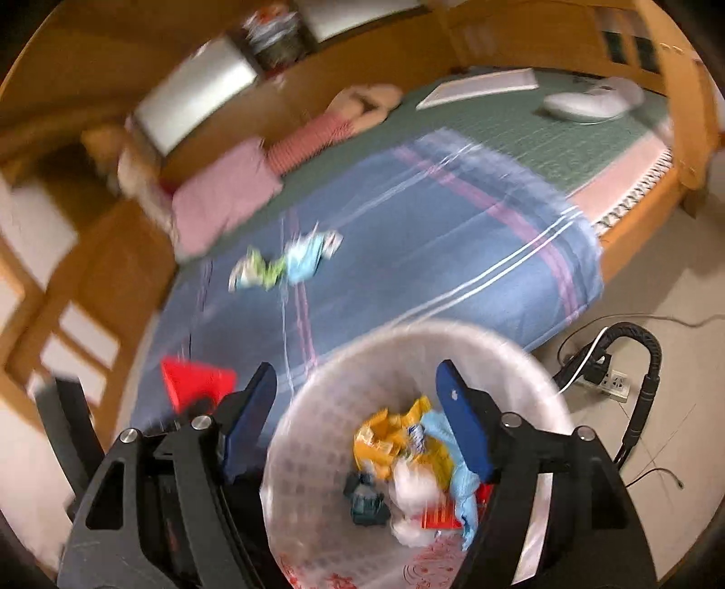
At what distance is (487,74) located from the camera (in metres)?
0.927

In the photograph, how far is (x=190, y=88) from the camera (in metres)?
1.049

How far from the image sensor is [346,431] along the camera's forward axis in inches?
12.21

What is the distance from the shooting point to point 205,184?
105.4 centimetres

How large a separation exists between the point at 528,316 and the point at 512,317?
23 millimetres

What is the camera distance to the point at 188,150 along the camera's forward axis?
1.231 m

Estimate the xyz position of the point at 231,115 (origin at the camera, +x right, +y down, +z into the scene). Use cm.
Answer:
(-70.8, -99.1, 119.2)

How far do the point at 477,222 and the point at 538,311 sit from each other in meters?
0.155

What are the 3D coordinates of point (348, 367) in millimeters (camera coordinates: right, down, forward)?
(-11, 76, 284)

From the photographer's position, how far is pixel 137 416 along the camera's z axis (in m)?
0.502

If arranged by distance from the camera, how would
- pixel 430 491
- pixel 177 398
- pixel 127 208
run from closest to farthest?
1. pixel 177 398
2. pixel 430 491
3. pixel 127 208

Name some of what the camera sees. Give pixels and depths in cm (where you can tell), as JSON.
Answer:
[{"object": "white crumpled tissue", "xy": [414, 493], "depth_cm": 22.6}, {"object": "red wrapper", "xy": [195, 380], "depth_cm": 19.2}, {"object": "power strip", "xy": [614, 382]}]

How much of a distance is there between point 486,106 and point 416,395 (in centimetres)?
86.8

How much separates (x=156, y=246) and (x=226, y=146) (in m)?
0.697

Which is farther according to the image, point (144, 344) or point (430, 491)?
point (144, 344)

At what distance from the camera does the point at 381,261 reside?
0.416m

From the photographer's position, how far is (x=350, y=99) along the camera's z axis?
3.378 ft

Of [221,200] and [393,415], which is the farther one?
[221,200]
